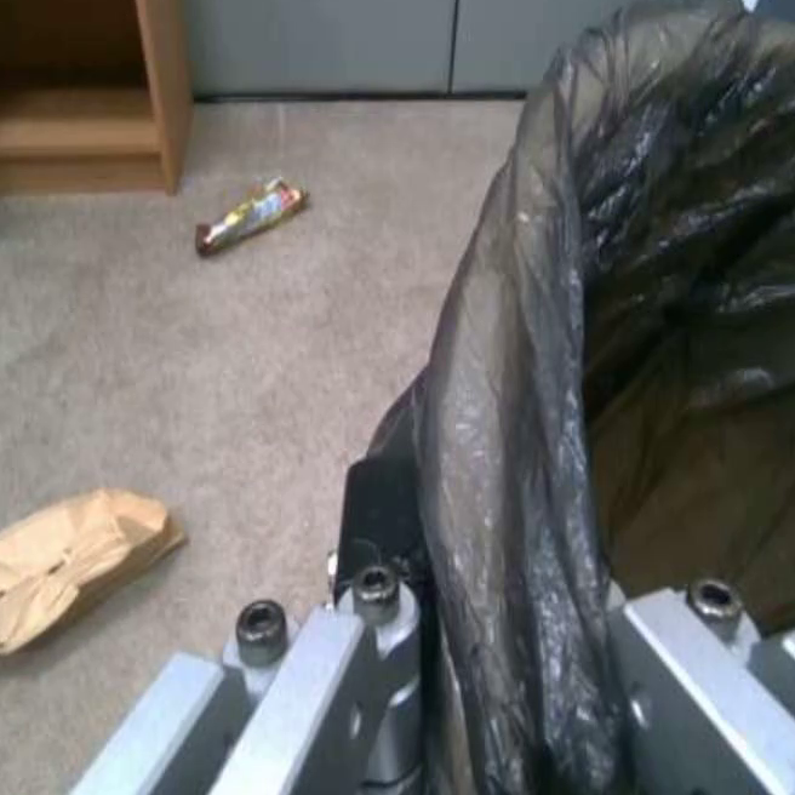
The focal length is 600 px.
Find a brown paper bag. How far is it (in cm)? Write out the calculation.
Location: (45, 570)
Endpoints: (8, 526), (67, 619)
Apparent span = √((67 - 8)² + (619 - 526)²) = 110 px
Physical span ≈ 9.7 cm
Depth = focal length · physical span / apparent span = 600 · 9.7 / 110 = 52.9 cm
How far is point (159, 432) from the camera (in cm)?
70.8
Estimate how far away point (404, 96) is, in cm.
130.2
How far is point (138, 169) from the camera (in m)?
1.00
